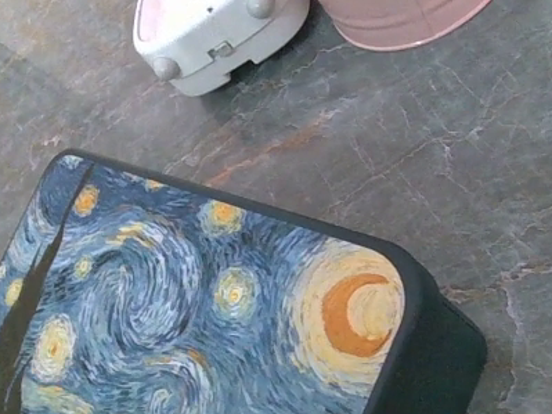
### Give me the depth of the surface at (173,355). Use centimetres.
15.0 cm

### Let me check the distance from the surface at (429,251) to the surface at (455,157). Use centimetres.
3.9 cm

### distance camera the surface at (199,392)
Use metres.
0.141 m

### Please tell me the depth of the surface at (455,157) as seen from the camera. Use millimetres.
211 mm

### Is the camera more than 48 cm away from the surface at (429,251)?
No

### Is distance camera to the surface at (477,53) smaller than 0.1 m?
No

